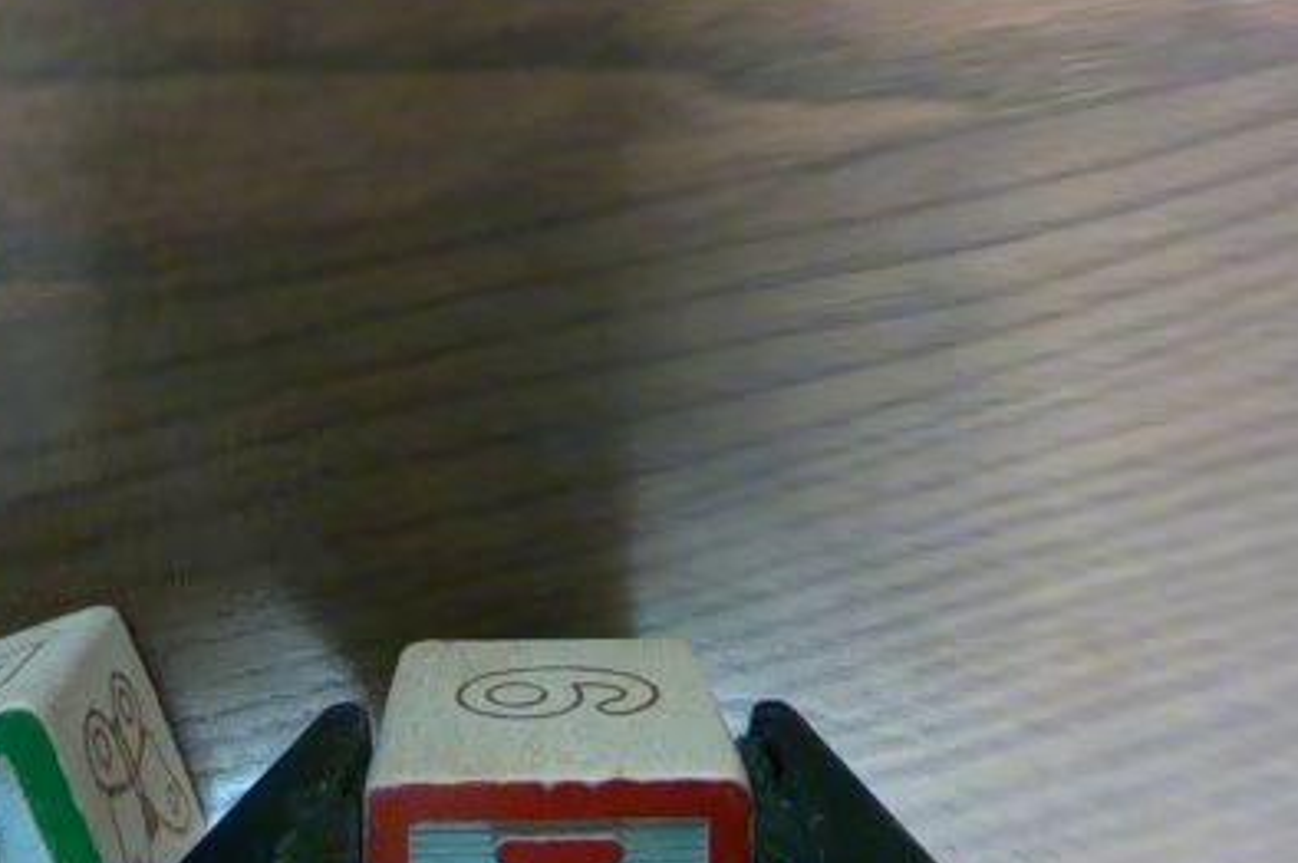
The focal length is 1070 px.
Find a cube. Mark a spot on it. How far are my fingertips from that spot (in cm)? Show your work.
Where the fingertips would meet: at (530, 768), depth ≈ 9.5 cm
Cube: at (558, 798), depth ≈ 7.6 cm
Forward = object depth − fingertip depth = 7.6 − 9.5 = -1.9 cm
Right of the fingertips ≈ 0.2 cm
Down from the fingertips ≈ -0.5 cm
Total distance = √(forward² + right² + down²) = √((-1.9)² + 0.2² + (-0.5)²) = 2.0 cm
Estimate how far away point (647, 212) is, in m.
0.121
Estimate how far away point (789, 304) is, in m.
0.124
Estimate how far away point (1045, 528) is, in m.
0.132
